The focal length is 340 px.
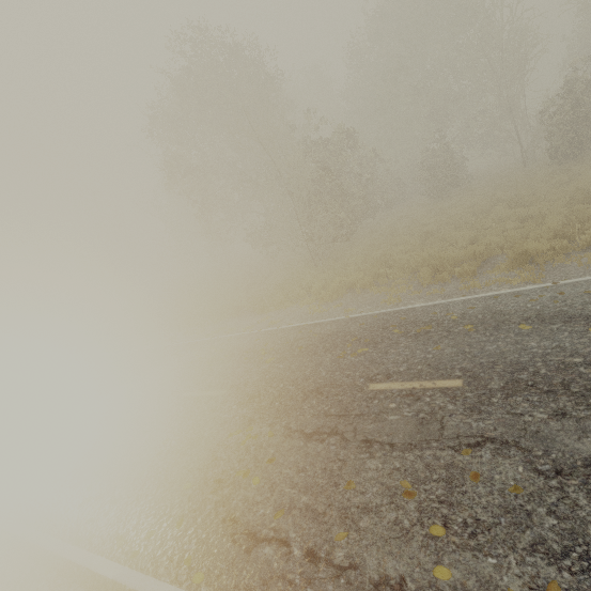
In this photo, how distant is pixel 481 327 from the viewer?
22.1 feet

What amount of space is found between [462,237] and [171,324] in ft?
45.3

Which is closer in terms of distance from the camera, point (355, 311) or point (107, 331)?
point (355, 311)

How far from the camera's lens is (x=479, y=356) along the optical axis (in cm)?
586

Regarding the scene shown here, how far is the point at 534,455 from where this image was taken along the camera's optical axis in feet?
12.7

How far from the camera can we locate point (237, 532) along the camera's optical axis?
4365 millimetres

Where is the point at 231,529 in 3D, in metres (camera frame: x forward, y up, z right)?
(4.44, -3.01, -0.83)

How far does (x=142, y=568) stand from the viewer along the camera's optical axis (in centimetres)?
442

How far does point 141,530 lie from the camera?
16.4 ft

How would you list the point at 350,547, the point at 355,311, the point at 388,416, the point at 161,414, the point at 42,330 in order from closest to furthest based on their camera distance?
the point at 350,547 < the point at 388,416 < the point at 161,414 < the point at 355,311 < the point at 42,330

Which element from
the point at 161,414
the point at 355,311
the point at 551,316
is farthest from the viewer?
the point at 355,311

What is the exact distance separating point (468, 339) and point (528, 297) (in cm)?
198

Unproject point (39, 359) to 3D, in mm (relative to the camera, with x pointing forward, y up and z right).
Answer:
(22903, -4350, -17467)

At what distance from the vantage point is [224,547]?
4.24 metres

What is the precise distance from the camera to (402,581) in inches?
128

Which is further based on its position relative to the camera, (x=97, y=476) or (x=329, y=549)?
(x=97, y=476)

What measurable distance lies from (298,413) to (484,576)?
351cm

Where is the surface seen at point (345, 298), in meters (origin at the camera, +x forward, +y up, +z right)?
(12.02, -0.11, 1.74)

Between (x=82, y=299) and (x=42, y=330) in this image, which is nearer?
(x=42, y=330)

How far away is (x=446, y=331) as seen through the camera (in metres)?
7.04

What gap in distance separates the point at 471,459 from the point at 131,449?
6.36m

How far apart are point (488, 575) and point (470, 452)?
4.31 feet
